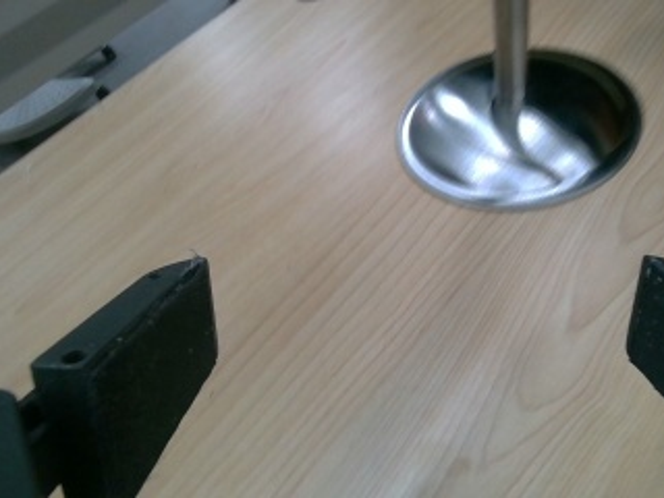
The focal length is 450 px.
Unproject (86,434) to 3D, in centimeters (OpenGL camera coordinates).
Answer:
(-3.2, -2.4, -6.2)

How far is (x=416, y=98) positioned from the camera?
31.4 cm

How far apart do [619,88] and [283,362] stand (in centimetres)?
25.4

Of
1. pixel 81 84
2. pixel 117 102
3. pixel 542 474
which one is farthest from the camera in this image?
pixel 81 84

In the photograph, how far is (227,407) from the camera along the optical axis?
0.23 m

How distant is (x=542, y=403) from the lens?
7.15 inches

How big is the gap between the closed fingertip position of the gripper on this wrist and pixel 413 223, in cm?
15.0

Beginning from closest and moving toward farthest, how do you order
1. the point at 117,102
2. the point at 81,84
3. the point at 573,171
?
the point at 573,171 → the point at 117,102 → the point at 81,84

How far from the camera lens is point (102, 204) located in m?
0.36

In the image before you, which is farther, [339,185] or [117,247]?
[117,247]

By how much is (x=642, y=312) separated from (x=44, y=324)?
33.7 centimetres

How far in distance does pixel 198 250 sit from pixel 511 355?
204 mm

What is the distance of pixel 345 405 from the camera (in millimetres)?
211

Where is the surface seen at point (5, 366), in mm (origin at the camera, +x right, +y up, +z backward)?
(-204, -74, -300)

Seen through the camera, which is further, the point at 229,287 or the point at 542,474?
the point at 229,287

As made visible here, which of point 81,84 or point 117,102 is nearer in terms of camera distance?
point 117,102

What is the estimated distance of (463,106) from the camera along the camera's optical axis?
292 millimetres

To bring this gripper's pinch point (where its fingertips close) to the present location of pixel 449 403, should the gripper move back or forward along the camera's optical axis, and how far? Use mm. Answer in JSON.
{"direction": "forward", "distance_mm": 83}

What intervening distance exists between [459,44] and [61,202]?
1.126 ft

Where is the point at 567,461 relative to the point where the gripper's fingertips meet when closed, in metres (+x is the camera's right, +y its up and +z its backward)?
(0.072, -0.076, -0.055)

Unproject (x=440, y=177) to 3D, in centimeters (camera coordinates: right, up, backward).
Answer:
(6.6, 4.3, -26.6)

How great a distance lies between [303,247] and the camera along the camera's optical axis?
0.898ft

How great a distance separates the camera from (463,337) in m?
0.21

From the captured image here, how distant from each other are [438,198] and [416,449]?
13.9 centimetres

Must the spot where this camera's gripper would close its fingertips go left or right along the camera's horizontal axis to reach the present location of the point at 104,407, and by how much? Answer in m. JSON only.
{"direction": "left", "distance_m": 0.050}

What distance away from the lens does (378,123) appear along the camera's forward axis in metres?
0.32
